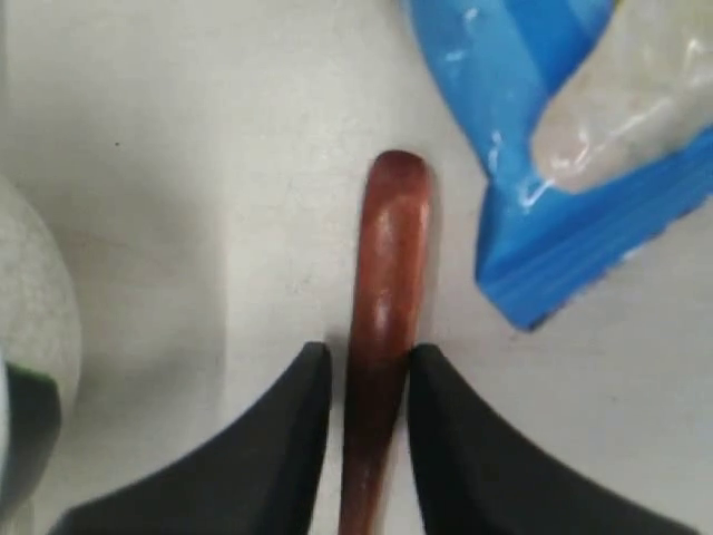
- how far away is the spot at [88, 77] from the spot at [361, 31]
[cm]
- Approx. 6.9 cm.
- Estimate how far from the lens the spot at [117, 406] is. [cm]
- Approx. 14.1 cm.
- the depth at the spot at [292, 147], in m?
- Approx. 0.129 m.
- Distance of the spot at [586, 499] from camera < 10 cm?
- Yes.
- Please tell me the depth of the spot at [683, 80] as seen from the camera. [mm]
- Approx. 63 mm.
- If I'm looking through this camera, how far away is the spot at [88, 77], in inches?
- Approx. 5.4 in.
